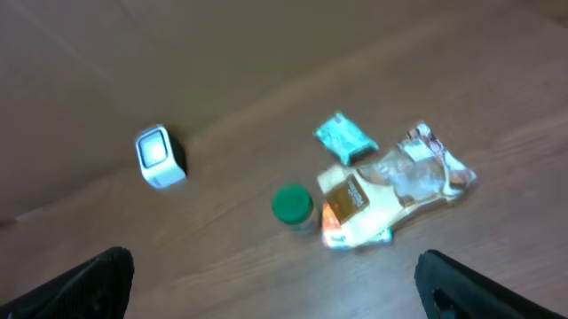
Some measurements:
Operator: Kindly provide the distance between the green cap located at (293,203) and the teal packet located at (342,136). (Unit: centimetres)
Robot: About 18.3cm
Operator: Before I pick it up, is the green cap wider than 10cm?
Robot: Nope
Operator: The teal packet — how wide is it in reality, in centimetres?
Robot: About 6.9cm
Operator: the depth at the green cap, in centimetres?
Robot: About 47.0cm
